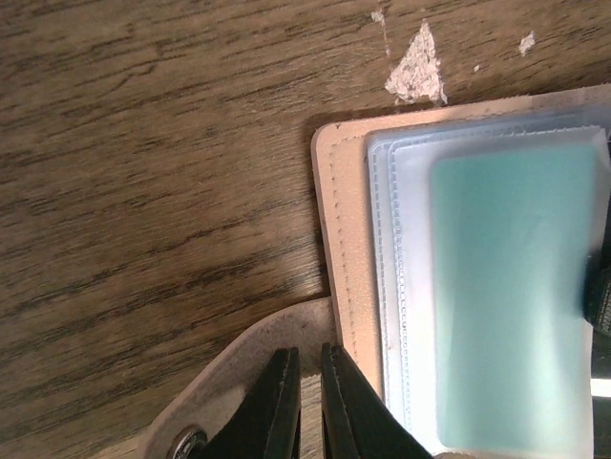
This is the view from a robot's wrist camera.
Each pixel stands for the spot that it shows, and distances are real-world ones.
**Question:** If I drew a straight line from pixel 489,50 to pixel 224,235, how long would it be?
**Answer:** Roughly 3.0 in.

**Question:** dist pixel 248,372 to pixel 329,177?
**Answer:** Somewhere around 2.0 in.

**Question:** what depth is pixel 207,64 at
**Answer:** Close to 2.9 in.

